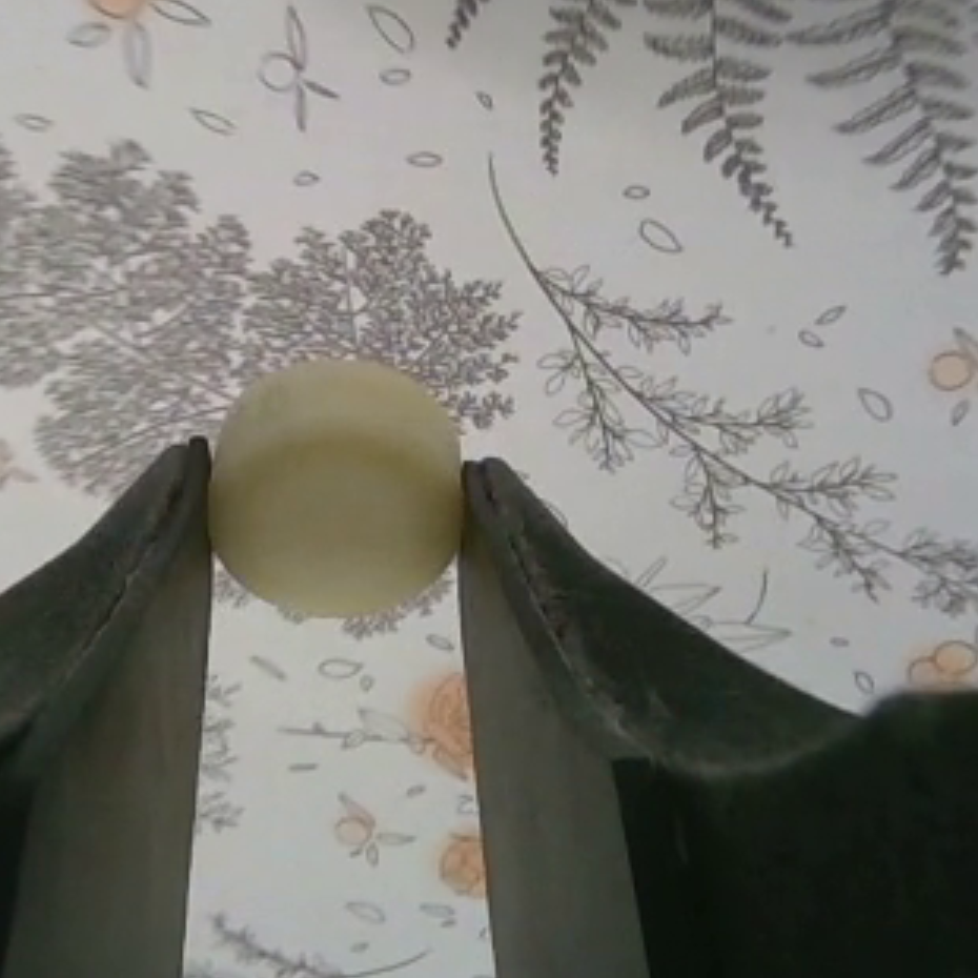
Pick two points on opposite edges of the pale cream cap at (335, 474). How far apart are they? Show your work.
Real span ≈ 3.0 cm
Edge pixels: (335, 361), (335, 616)
Span in pixels = 616 - 361 = 255 px
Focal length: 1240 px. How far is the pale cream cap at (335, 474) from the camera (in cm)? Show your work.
Depth = focal length · real span / span in pixels = 1240 · 3.0 / 255 = 14.6 cm
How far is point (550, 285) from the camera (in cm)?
22.5
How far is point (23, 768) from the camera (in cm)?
6.2
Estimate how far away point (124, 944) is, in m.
0.088
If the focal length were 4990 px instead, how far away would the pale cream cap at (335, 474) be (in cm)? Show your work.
Depth = focal length · real span / span in pixels = 4990 · 3.0 / 255 = 58.7 cm
